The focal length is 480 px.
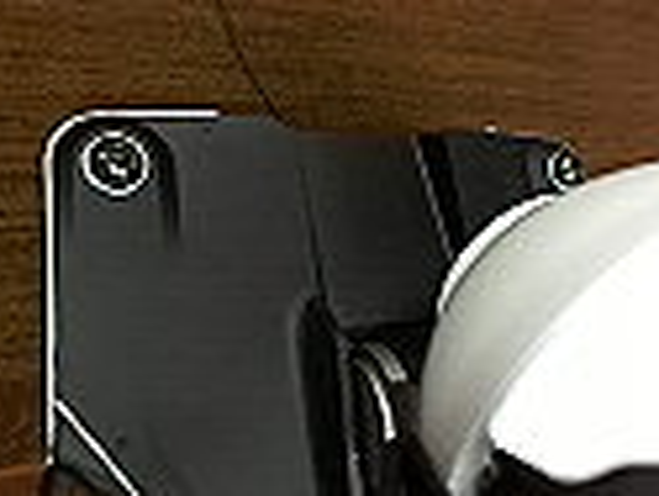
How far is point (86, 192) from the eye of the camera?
42.4 centimetres

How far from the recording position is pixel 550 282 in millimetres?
122

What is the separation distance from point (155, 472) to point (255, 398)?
95 mm

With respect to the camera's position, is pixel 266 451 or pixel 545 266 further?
pixel 266 451

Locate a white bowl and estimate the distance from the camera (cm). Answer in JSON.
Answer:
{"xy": [630, 329], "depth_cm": 13.4}

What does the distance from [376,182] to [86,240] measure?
0.31m

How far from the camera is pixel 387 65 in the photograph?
83.3 centimetres

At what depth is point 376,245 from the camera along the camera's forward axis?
545mm

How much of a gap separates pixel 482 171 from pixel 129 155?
401 mm

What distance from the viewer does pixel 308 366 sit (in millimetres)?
436

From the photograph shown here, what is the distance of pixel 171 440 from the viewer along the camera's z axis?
1.320 ft

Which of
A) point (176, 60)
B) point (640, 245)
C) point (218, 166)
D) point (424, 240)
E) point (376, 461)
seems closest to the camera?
point (640, 245)

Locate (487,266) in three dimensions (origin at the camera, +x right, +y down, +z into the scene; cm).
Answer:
(5.0, 0.6, 14.9)

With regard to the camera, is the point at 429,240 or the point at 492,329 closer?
the point at 492,329

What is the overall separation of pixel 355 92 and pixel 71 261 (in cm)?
55.9

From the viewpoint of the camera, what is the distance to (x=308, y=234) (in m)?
0.47

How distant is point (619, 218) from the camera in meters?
0.12

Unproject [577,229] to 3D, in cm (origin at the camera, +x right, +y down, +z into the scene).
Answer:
(7.0, -0.5, 13.2)
